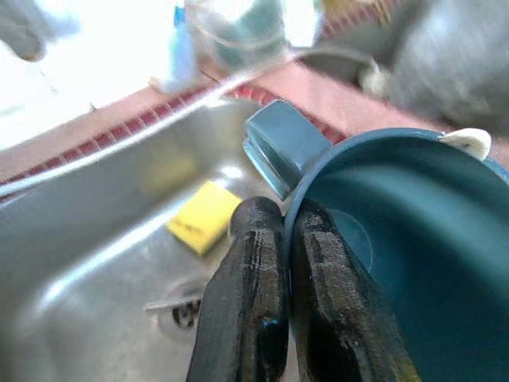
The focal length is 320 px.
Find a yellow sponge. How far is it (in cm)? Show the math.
Location: (200, 222)
Endpoints: (183, 241), (228, 192)
Size in pixels = sqrt((228 - 183)**2 + (241 - 192)**2) = 67 px
True size ~ 9.5 cm
Depth = focal length * true size / size in pixels = 320 * 9.5 / 67 = 45.4 cm
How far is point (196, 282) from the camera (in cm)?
40.9
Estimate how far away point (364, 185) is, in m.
0.11
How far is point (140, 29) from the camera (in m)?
0.37
